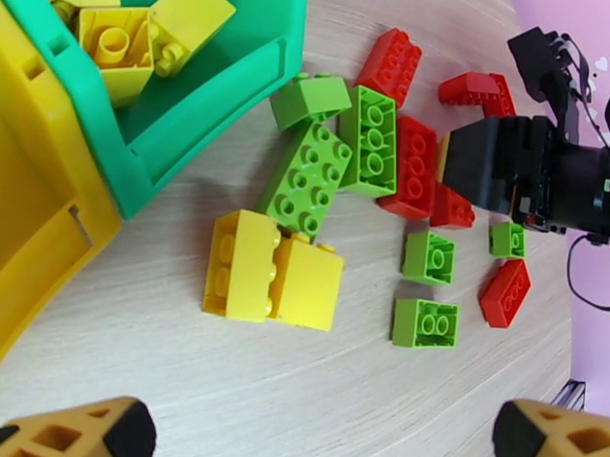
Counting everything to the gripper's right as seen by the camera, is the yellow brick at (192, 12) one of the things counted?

no

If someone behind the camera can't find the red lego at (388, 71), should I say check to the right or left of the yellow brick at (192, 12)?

right

